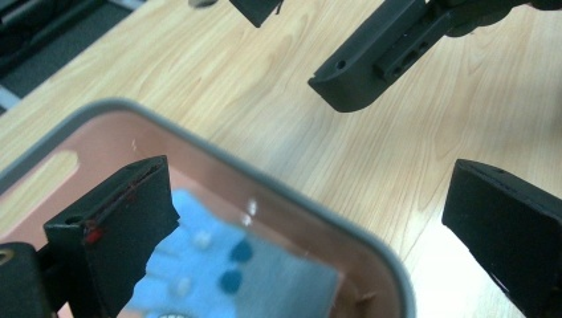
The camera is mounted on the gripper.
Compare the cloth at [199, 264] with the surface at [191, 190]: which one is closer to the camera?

the cloth at [199, 264]

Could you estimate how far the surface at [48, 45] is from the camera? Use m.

about 1.428 m

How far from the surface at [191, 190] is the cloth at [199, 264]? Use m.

about 0.114 m

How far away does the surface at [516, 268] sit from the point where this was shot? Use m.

about 0.068 m

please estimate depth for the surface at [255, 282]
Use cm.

about 16.6 cm

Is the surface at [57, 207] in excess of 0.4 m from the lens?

no

